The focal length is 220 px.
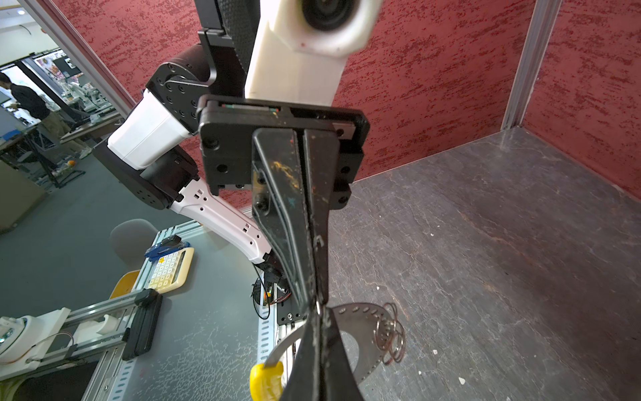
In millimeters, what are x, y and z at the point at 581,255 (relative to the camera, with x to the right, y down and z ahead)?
(509, 109, 431)

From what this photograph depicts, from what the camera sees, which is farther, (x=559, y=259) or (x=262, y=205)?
(x=559, y=259)

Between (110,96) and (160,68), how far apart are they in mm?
479

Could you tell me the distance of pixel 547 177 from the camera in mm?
554

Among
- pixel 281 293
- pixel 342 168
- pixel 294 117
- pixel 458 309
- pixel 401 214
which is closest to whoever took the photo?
pixel 294 117

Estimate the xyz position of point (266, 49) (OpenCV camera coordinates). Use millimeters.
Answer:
(-22, -60, 99)

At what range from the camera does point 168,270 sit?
69.6cm

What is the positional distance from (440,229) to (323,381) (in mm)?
576

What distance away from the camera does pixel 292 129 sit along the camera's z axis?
0.118 metres

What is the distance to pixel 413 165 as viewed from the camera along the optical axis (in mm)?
715

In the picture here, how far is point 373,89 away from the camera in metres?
0.614

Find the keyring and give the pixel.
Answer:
(392, 336)

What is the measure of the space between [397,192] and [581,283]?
1.267 ft

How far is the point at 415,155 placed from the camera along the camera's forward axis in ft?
2.546

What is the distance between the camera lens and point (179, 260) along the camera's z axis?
70.9 cm

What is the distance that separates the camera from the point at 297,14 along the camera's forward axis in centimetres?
7.9

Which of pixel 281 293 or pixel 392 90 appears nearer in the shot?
pixel 281 293

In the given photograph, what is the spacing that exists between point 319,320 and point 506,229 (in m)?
0.598
